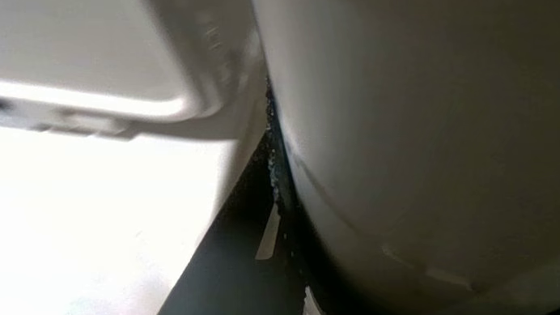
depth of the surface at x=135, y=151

Along the camera's viewing axis, the surface at x=135, y=151 is 0.252 meters out.

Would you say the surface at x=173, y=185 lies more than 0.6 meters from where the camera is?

No.

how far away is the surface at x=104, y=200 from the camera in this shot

In camera coordinates, the surface at x=104, y=200 has a depth of 0.252 meters.

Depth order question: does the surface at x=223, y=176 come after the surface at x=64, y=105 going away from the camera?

Yes.

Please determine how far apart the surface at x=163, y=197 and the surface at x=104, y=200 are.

The straight-line distance between the surface at x=163, y=197 and the surface at x=104, y=200 is 0.025 meters.

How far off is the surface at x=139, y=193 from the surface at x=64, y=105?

distance from the surface at x=64, y=105 to the surface at x=139, y=193 is roughly 0.053 meters

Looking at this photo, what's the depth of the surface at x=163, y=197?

The surface at x=163, y=197 appears at a camera distance of 0.253 meters.

